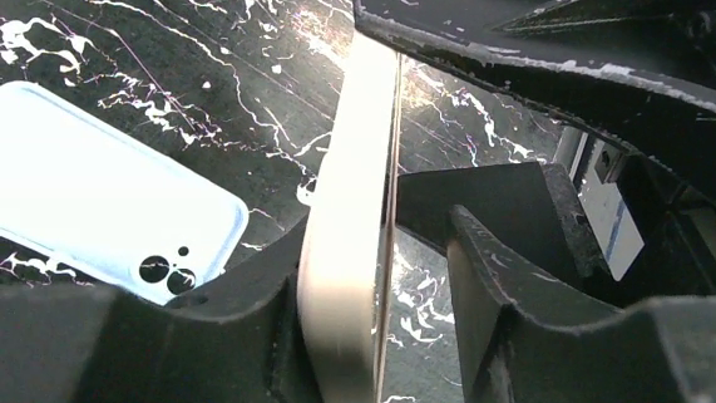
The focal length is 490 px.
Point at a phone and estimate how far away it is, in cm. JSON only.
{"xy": [90, 197], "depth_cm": 27.7}
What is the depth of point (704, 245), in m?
0.13
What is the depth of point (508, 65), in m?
0.10
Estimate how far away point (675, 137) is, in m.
0.09
